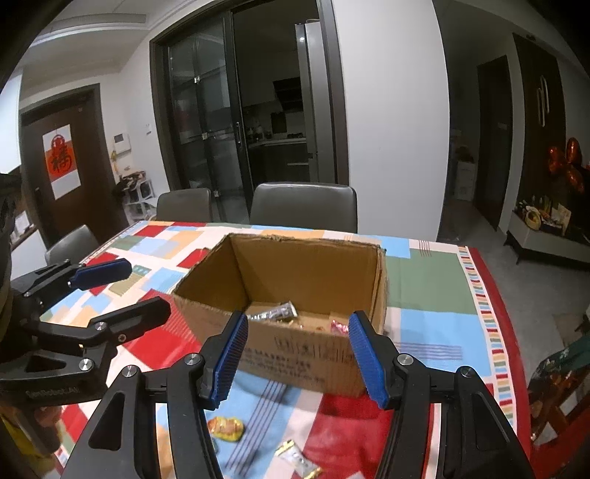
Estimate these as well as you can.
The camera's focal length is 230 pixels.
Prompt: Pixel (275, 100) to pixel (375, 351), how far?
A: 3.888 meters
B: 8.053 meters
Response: A

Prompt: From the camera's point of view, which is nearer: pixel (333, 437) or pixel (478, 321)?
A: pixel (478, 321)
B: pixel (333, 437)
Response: B

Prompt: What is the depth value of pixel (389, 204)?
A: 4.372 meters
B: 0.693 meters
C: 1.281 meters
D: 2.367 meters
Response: C

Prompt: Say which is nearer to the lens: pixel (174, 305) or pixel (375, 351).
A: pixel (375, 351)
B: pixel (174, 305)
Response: A

